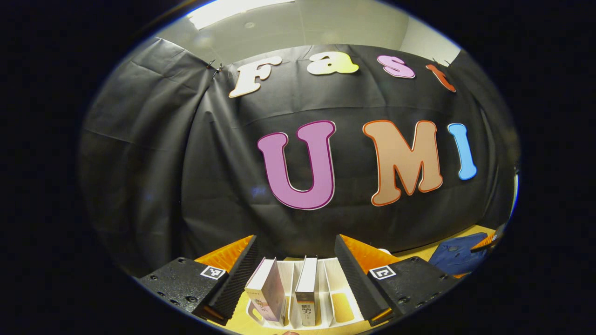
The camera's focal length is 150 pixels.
Would you say pixel (229, 100) is behind pixel (352, 169), depth-wise, from the camera's view? True or false? Answer: True.
Farther one, pixel (387, 123) or pixel (230, 206)? Answer: Pixel (230, 206).
Tell me how far into the scene pixel (250, 146) sits, measured from the camera. Give it in inches. Round it. Answer: Approx. 22 inches.
What is the distance between the camera and pixel (295, 184)? Give it in inches. Round it. Answer: Approx. 20 inches.
Camera distance of pixel (233, 170)? Give it in inches. Round it. Answer: Approx. 22 inches.
Could you work out the distance between pixel (233, 170) and pixel (387, 123)? Give it in inches. Round it. Answer: Approx. 24 inches.
